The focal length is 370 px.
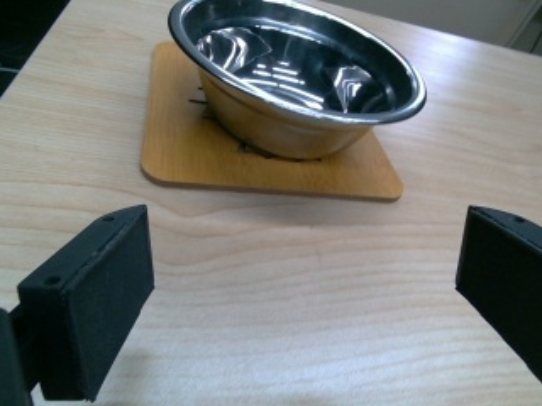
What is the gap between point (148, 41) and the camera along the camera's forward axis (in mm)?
258

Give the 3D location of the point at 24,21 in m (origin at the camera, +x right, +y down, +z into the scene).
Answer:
(-0.906, -0.669, 1.345)

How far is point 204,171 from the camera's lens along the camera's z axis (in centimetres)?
17.4

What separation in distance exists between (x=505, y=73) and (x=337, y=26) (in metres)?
0.296

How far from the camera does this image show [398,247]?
177 millimetres

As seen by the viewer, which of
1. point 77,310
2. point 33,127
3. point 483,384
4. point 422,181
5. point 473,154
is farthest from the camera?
point 473,154

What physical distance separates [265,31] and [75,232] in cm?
16.8

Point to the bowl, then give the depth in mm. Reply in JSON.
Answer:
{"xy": [298, 71], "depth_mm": 241}

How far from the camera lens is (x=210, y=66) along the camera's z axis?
0.149 meters

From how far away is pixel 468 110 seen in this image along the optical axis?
31.6 cm

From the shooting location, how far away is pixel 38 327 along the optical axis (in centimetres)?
6.1

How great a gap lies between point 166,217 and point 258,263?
1.70 inches

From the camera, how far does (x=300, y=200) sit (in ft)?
0.600

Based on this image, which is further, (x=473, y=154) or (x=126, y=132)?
(x=473, y=154)

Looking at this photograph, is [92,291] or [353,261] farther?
[353,261]

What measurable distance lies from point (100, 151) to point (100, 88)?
0.055 metres

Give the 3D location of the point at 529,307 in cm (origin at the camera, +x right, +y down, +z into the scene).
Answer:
(5.3, 2.1, 7.4)

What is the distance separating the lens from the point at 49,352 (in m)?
0.062
